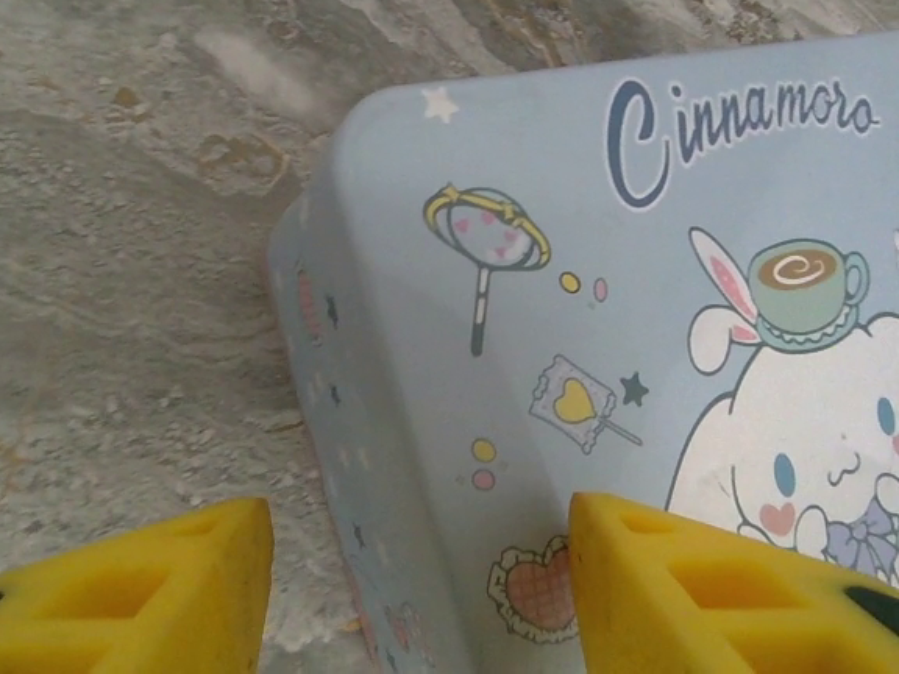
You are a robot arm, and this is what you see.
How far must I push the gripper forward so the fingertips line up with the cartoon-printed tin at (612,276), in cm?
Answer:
2.6 cm
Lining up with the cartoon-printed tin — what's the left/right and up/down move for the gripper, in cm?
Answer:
3.3 cm to the right, 3.1 cm up
